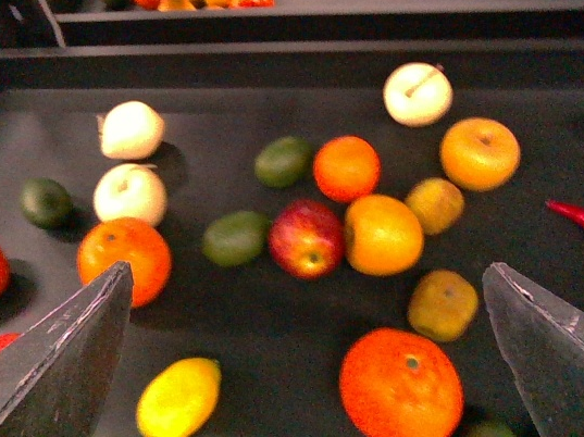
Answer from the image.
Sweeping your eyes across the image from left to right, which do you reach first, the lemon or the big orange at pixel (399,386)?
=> the lemon
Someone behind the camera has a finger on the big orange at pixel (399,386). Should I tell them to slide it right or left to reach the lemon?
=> left
